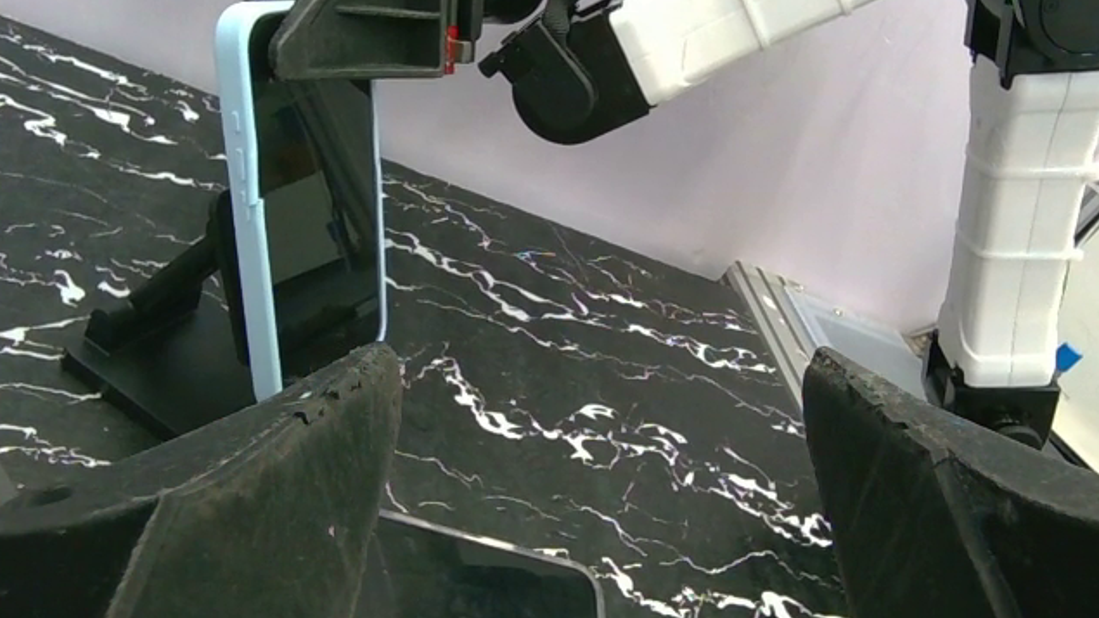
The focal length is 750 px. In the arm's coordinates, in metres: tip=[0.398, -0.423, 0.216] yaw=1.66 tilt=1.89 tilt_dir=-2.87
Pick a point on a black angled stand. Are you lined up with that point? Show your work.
Black angled stand: at (149, 348)
Spot straight below the gripper: below the image
Error right in the image ≈ -0.126 m
Error up in the image ≈ 0.148 m
Image right, in the arm's axes = (cos(yaw), sin(yaw)) = (cos(1.66), sin(1.66)) = (-0.089, 0.996)
Image up, in the arm's axes = (-sin(yaw), cos(yaw)) = (-0.996, -0.089)
Move = error right × image right + error up × image up = -0.126 × (-0.089, 0.996) + 0.148 × (-0.996, -0.089) = (-0.136, -0.139) m
Target = tip + move = (0.398, -0.423) + (-0.136, -0.139) = (0.262, -0.562) m
Distance to move = √((-0.136)² + (-0.139)²) = 0.194 m
Lined up (within 0.02 m)? 0.194 ≥ 0.02, so no
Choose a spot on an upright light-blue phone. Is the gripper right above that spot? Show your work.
Upright light-blue phone: at (305, 218)
Spot straight below the gripper: below the image
Error right in the image ≈ -0.082 m
Error up in the image ≈ 0.128 m
Image right, in the arm's axes = (cos(yaw), sin(yaw)) = (cos(1.66), sin(1.66)) = (-0.089, 0.996)
Image up, in the arm's axes = (-sin(yaw), cos(yaw)) = (-0.996, -0.089)
Move = error right × image right + error up × image up = -0.082 × (-0.089, 0.996) + 0.128 × (-0.996, -0.089) = (-0.120, -0.093) m
Target = tip + move = (0.398, -0.423) + (-0.120, -0.093) = (0.278, -0.516) m
Distance to move = √((-0.120)² + (-0.093)²) = 0.152 m
Lined up (within 0.02 m)? 0.152 ≥ 0.02, so no
